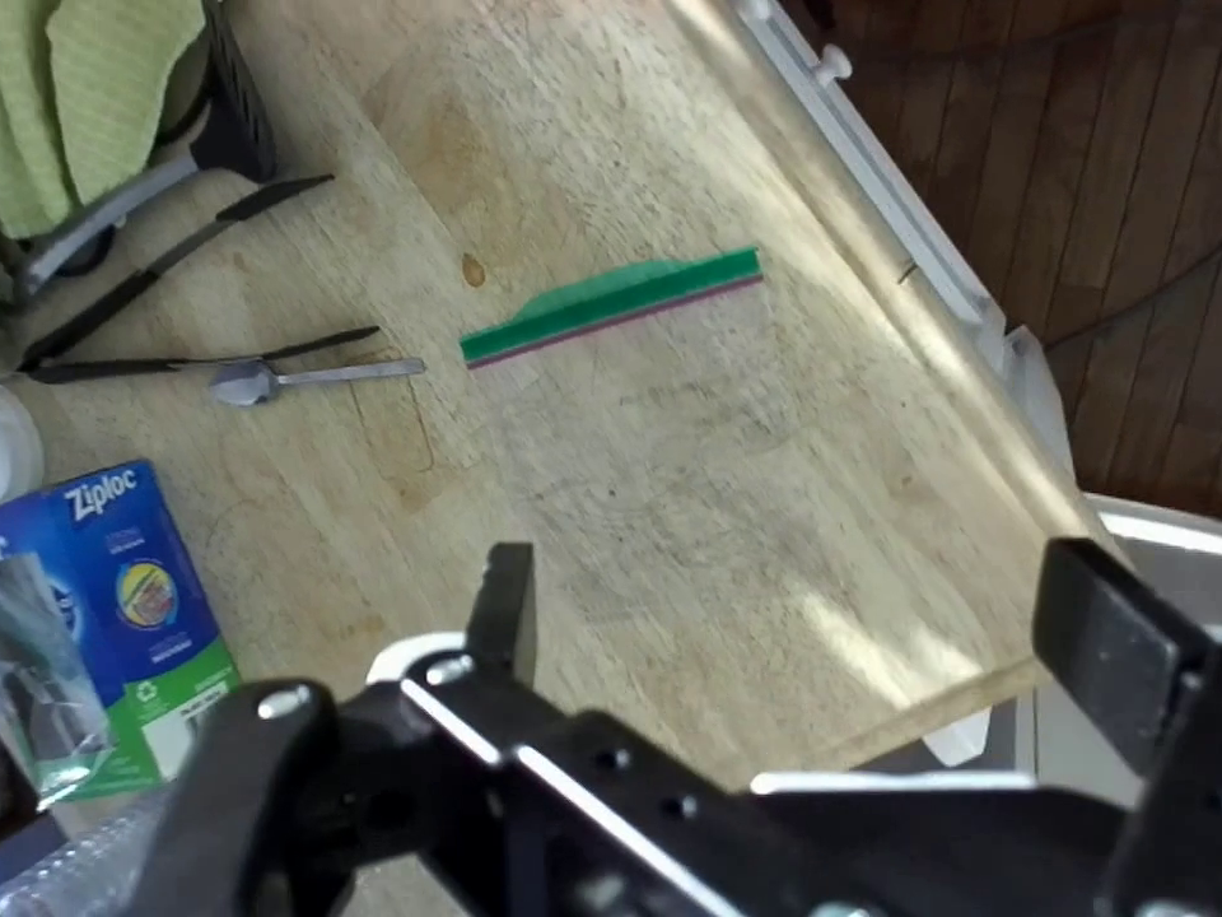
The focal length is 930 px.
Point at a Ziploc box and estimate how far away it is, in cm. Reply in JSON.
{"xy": [135, 599], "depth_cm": 58.8}
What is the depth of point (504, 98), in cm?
45.9
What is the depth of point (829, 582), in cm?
45.6
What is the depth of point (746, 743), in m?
0.499
